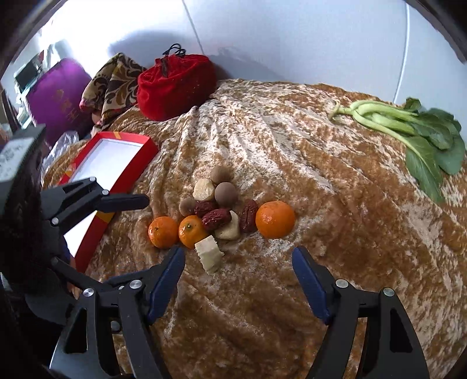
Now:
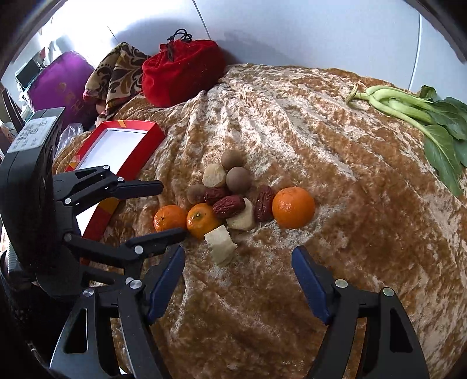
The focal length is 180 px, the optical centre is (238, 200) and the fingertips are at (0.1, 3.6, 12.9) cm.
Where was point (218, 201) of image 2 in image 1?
[207, 214]
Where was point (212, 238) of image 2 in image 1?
[202, 247]
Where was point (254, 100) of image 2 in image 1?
[242, 118]
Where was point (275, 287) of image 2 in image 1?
[258, 291]
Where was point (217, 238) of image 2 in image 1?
[205, 247]
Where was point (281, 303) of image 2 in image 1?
[264, 306]
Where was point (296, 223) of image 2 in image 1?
[277, 233]
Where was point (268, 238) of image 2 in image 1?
[252, 247]
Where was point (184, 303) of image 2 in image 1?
[176, 305]
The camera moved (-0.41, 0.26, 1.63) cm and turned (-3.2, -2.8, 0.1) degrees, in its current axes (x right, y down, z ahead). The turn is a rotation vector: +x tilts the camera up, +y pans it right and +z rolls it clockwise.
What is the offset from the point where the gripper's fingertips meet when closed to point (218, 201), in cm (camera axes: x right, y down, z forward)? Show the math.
In image 1: (207, 214)
Lens distortion: small
Without the rotation = (207, 214) rotated by (3.2, 2.8, -0.1) degrees = (216, 204)
Shift in y = 204 - 201 = 3 px, too small to triangulate
Estimated depth ≈ 15.3 cm
Right of the camera = (x - centre x) × depth / focal length = (218 - 238) × 15.3 / 180 = -1.7 cm
Down from the camera = (y - centre y) × depth / focal length = (201 - 200) × 15.3 / 180 = 0.1 cm
Offset = (right, down, depth) - fingertips = (-1.7, 0.1, 15.3) - (0.1, 3.6, 12.9) = (-1.8, -3.5, 2.4) cm
Between the fingers? no
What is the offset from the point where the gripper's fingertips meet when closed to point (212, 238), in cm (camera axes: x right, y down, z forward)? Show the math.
In image 1: (202, 247)
Lens distortion: small
Without the rotation = (202, 247) rotated by (3.2, 2.8, -0.1) degrees = (212, 236)
Shift in y = 236 - 238 = -2 px, too small to triangulate
Estimated depth ≈ 13.8 cm
Right of the camera = (x - centre x) × depth / focal length = (212 - 238) × 13.8 / 180 = -2.0 cm
Down from the camera = (y - centre y) × depth / focal length = (238 - 200) × 13.8 / 180 = 2.9 cm
Offset = (right, down, depth) - fingertips = (-2.0, 2.9, 13.8) - (0.1, 3.6, 12.9) = (-2.1, -0.7, 0.9) cm
Between the fingers? maybe
